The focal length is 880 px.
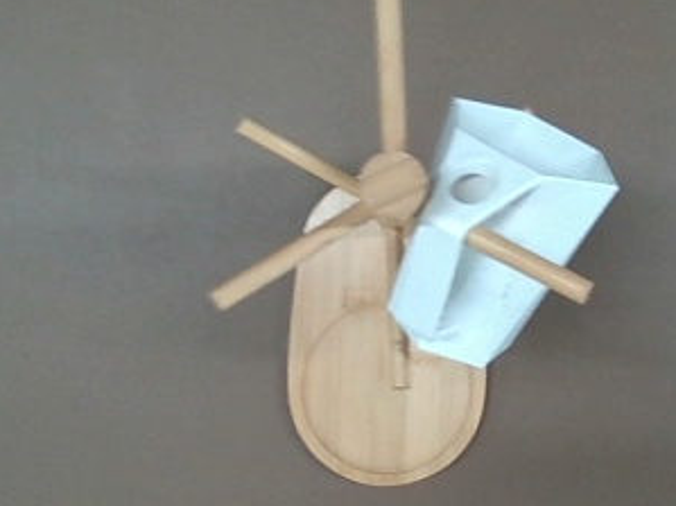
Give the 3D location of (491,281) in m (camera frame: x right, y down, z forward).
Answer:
(0.067, 0.012, 0.379)

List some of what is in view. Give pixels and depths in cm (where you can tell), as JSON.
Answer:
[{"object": "cup", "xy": [505, 231], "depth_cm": 36.4}, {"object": "rack", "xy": [380, 400]}]

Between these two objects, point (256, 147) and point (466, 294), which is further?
point (256, 147)

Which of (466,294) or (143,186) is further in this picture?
(143,186)

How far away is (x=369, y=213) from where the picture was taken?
36.1 centimetres

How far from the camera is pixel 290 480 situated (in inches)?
24.50

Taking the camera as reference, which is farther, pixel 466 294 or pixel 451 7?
pixel 451 7

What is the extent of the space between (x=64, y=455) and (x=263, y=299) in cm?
17.9

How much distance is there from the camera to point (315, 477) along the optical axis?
621 millimetres

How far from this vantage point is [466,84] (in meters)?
0.615

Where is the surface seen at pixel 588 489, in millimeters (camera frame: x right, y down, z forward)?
(181, 170, 606)

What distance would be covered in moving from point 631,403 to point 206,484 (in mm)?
309

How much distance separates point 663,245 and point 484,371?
15.6 cm

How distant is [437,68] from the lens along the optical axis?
616 millimetres

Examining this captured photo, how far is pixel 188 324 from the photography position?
62.8 cm

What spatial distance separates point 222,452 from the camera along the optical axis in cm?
62.6

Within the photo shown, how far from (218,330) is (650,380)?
30.9cm

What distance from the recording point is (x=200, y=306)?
627 millimetres
